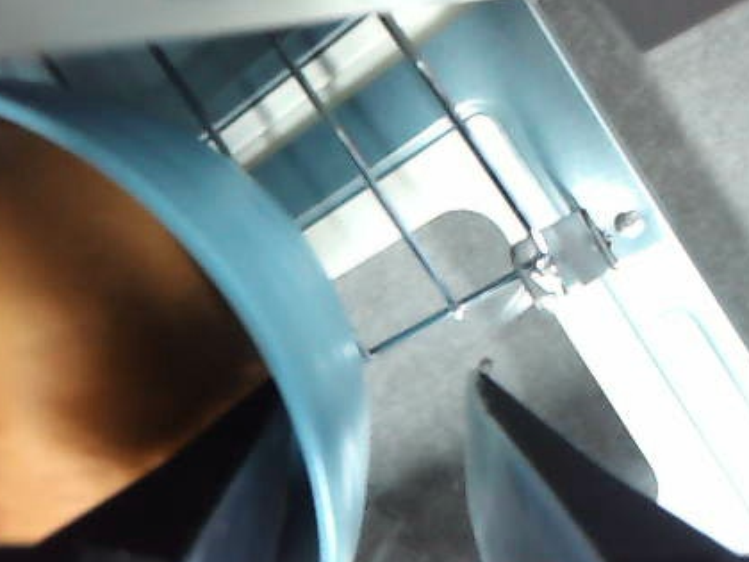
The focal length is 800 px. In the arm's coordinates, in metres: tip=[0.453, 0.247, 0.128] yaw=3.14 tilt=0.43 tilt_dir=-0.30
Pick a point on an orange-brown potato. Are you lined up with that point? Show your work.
Orange-brown potato: at (36, 329)
Going straight down, the gripper lands at: (386, 391)
Offset right in the picture ≈ -0.039 m
Offset up in the picture ≈ 0.016 m
Picture right, in the arm's axes = (cos(yaw), sin(yaw)) = (cos(3.14), sin(3.14)) = (-1.000, 0.002)
Picture up, in the arm's axes = (-sin(yaw), cos(yaw)) = (-0.002, -1.000)
Move = offset right · picture right + offset up · picture up = -0.039 · (-1.000, 0.002) + 0.016 · (-0.002, -1.000) = (0.039, -0.016) m
Goal = tip + move = (0.453, 0.247) + (0.039, -0.016) = (0.492, 0.231) m
Length of the move = √(0.039² + (-0.016)²) = 0.042 m
Lined up (within 0.02 m)? 0.042 ≥ 0.02, so no
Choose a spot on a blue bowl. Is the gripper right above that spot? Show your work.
Blue bowl: at (286, 329)
Going straight down, the gripper lands at: (386, 391)
Offset right in the picture ≈ -0.003 m
Offset up in the picture ≈ 0.020 m
Picture right, in the arm's axes = (cos(yaw), sin(yaw)) = (cos(3.14), sin(3.14)) = (-1.000, 0.002)
Picture up, in the arm's axes = (-sin(yaw), cos(yaw)) = (-0.002, -1.000)
Move = offset right · picture right + offset up · picture up = -0.003 · (-1.000, 0.002) + 0.020 · (-0.002, -1.000) = (0.003, -0.020) m
Goal = tip + move = (0.453, 0.247) + (0.003, -0.020) = (0.456, 0.227) m
Length of the move = √(0.003² + (-0.020)²) = 0.02022 m
Lined up (within 0.02 m)? 0.02022 ≥ 0.02, so no
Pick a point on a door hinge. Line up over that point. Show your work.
Door hinge: at (569, 248)
Going straight down, the gripper lands at: (386, 391)
Offset right in the picture ≈ 0.017 m
Offset up in the picture ≈ 0.011 m
Picture right, in the arm's axes = (cos(yaw), sin(yaw)) = (cos(3.14), sin(3.14)) = (-1.000, 0.002)
Picture up, in the arm's axes = (-sin(yaw), cos(yaw)) = (-0.002, -1.000)
Move = offset right · picture right + offset up · picture up = 0.017 · (-1.000, 0.002) + 0.011 · (-0.002, -1.000) = (-0.017, -0.011) m
Goal = tip + move = (0.453, 0.247) + (-0.017, -0.011) = (0.436, 0.236) m
Length of the move = √((-0.017)² + (-0.011)²) = 0.02025 m
Lined up before moving (within 0.02 m)? 0.02025 ≥ 0.02, so no
